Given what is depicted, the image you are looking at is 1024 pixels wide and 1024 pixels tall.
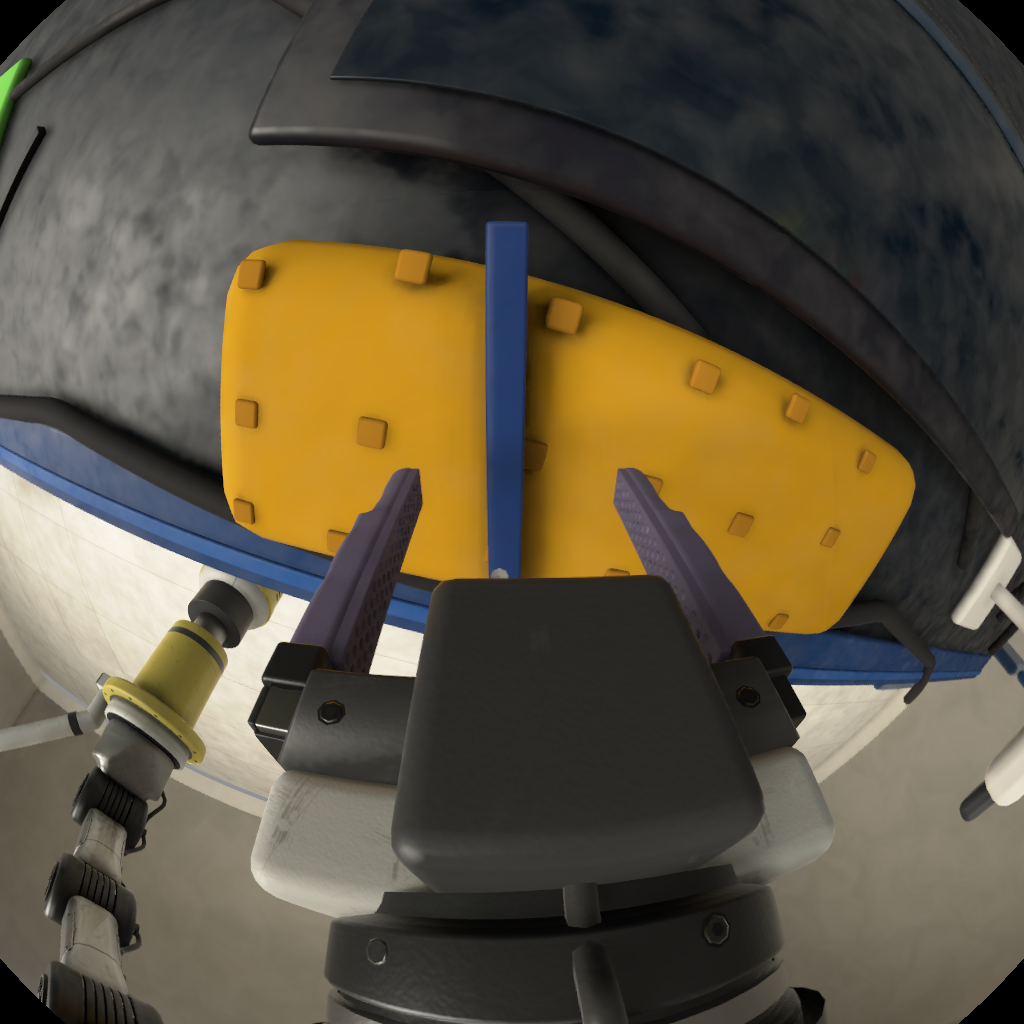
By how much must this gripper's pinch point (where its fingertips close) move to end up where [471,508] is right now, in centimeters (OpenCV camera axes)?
(-2.5, 0.9, 5.6)

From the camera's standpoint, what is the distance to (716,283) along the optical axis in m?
0.225

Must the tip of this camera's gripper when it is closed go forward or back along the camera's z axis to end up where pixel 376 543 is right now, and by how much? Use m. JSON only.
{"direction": "back", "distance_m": 0.054}

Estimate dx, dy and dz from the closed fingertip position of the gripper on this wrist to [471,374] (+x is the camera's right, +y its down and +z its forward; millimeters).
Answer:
(-22, -55, 20)

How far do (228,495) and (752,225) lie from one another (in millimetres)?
358

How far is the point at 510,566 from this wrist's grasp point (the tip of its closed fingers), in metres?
0.068

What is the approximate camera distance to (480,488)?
21.8 centimetres

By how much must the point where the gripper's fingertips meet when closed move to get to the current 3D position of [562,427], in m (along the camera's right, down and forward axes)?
(0.023, -0.032, 0.034)

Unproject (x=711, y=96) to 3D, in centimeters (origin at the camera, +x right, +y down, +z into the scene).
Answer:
(10.9, -22.8, 12.1)

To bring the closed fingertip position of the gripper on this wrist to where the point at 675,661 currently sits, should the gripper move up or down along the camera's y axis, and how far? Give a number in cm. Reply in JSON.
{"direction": "down", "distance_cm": 2.6}

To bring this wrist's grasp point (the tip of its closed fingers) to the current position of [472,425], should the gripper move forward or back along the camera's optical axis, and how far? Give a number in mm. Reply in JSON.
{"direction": "forward", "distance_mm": 33}

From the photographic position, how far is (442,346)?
18.2 centimetres

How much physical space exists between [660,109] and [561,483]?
220 millimetres

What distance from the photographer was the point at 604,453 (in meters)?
0.210

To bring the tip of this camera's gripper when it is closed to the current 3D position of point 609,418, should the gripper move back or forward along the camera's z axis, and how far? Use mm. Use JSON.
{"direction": "forward", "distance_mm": 32}

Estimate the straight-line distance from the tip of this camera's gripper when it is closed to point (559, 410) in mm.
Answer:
54

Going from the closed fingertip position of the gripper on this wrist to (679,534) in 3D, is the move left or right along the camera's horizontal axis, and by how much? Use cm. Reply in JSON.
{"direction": "right", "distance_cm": 4.8}

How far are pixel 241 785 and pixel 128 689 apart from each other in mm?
3562

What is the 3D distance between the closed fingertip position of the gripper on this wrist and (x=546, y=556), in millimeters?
83

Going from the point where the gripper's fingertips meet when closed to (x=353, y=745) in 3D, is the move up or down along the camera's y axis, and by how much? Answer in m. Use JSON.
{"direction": "down", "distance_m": 0.045}
